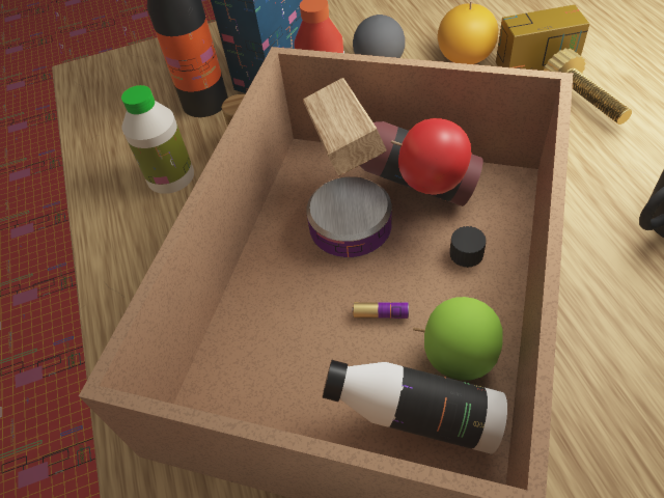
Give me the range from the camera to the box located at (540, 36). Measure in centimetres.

70.5

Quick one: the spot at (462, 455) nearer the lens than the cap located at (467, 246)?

yes

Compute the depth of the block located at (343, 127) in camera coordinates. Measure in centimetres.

52.1

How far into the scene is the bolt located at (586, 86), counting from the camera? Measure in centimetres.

68.6

